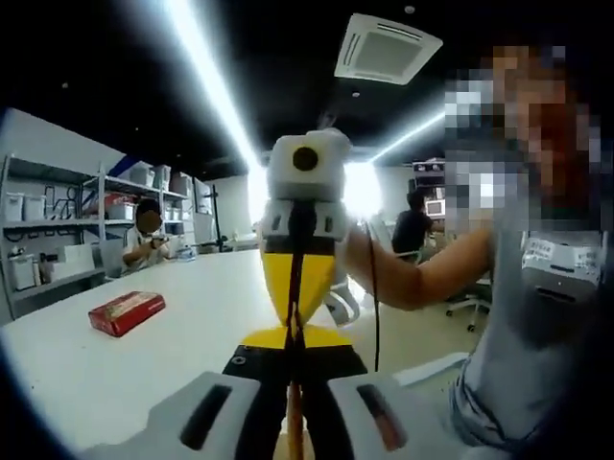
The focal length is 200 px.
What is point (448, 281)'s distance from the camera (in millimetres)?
308

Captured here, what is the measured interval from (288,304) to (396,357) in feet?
5.155

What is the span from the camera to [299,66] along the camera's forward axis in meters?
1.797

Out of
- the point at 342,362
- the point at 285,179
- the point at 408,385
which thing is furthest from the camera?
the point at 408,385

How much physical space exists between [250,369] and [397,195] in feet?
17.428

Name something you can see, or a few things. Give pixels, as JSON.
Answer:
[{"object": "white table", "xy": [144, 364]}, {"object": "red box", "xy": [127, 310]}, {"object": "coffee pouch", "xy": [295, 423]}, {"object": "seated person", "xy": [145, 239]}]

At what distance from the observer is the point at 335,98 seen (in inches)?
98.81

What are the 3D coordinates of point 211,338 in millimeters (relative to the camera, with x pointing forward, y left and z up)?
(373, 198, -233)

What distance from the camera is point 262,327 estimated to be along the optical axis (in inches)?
16.92

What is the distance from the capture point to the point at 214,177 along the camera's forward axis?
4.661 m

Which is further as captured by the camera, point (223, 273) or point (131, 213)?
point (131, 213)

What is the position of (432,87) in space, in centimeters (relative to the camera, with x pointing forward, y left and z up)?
(188.7, -187.7, 209.3)

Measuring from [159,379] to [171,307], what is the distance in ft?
1.268

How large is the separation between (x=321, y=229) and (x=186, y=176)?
15.984ft

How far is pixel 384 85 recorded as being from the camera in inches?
82.33

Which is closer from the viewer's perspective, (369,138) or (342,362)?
(342,362)

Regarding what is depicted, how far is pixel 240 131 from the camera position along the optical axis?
3191 millimetres

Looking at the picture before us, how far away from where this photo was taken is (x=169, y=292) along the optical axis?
69.4 cm
